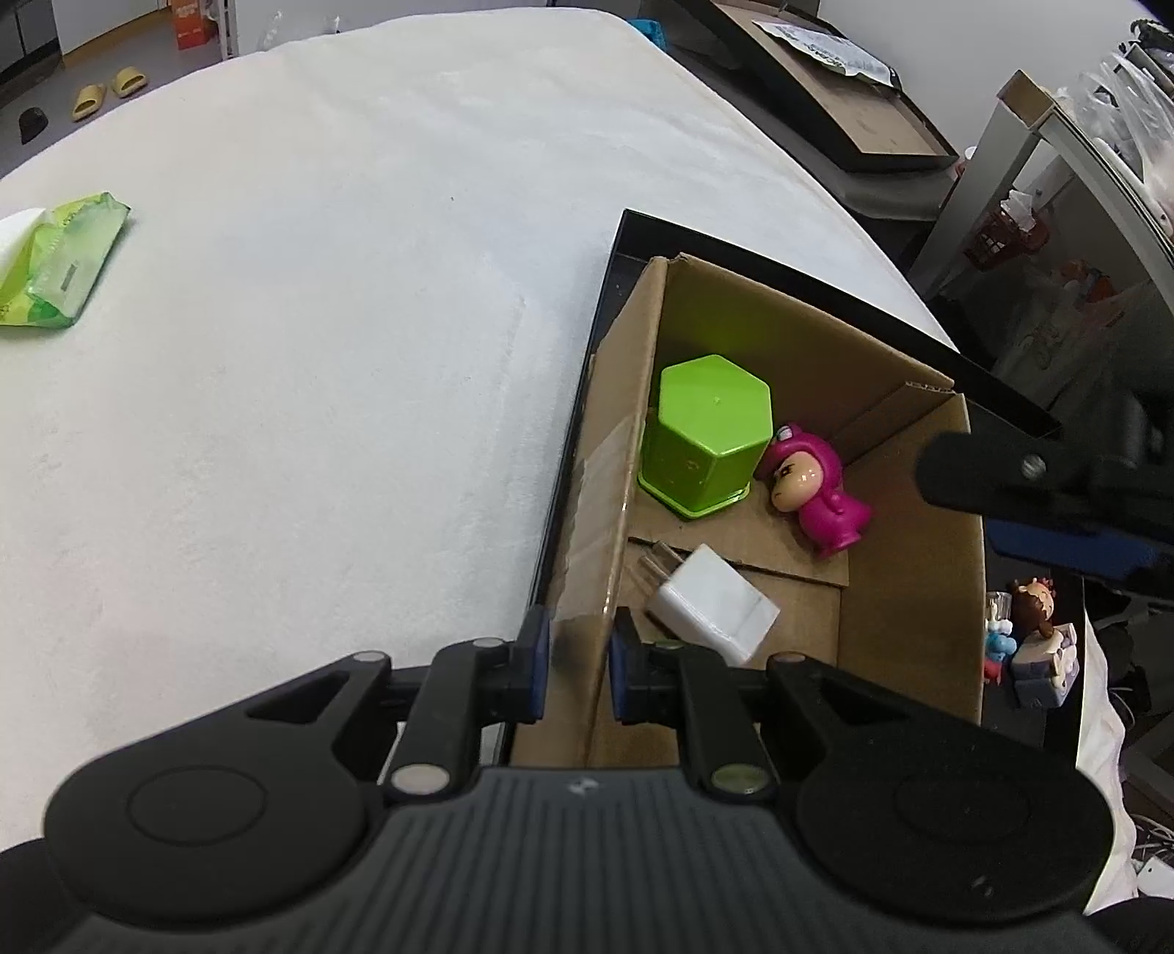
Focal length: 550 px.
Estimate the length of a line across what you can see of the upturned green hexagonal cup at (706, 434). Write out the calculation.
Physical size ≈ 6.8 cm
Edges: (685, 518), (726, 359)
Apparent size = √((726 − 685)² + (518 − 359)²) = 164 px
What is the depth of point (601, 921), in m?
0.039
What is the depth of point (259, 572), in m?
0.192
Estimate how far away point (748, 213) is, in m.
0.351
